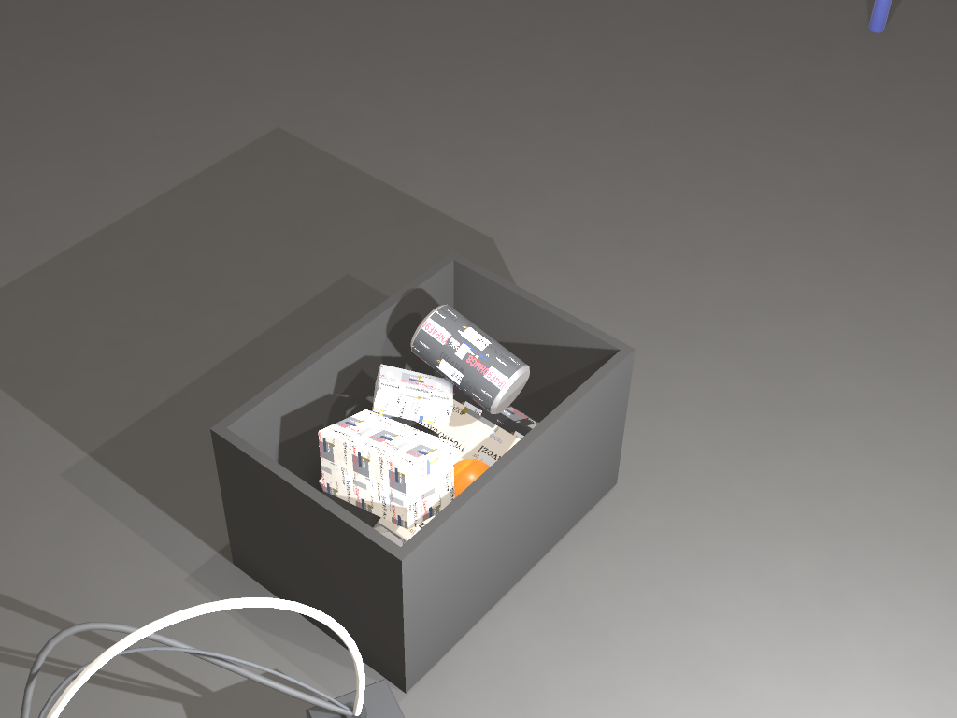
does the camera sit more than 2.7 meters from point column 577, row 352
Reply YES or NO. NO
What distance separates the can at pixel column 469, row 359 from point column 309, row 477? I'd say 0.25 meters.
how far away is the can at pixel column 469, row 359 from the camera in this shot About 1.42 meters from the camera.
